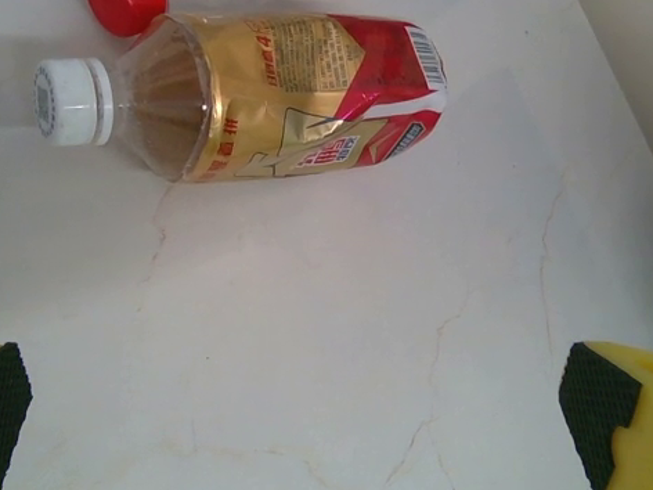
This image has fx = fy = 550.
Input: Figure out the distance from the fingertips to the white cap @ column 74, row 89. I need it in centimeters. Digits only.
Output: 12.2
